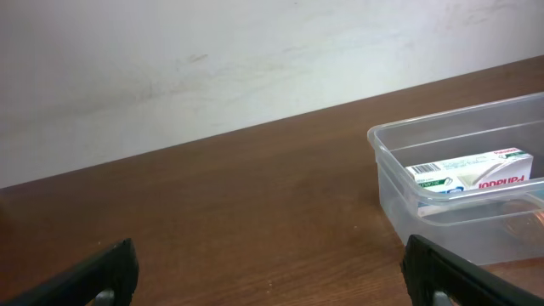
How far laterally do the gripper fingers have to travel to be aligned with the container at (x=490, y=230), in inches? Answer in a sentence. To line the gripper up with the container at (x=490, y=230), it needs to move 6.9 inches to the right.
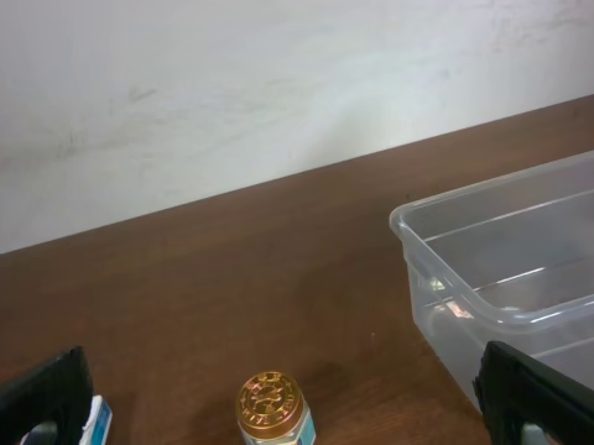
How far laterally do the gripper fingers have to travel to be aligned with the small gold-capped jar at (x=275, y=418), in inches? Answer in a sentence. To line the gripper up with the small gold-capped jar at (x=275, y=418), it needs to move 0.3 inches to the left.
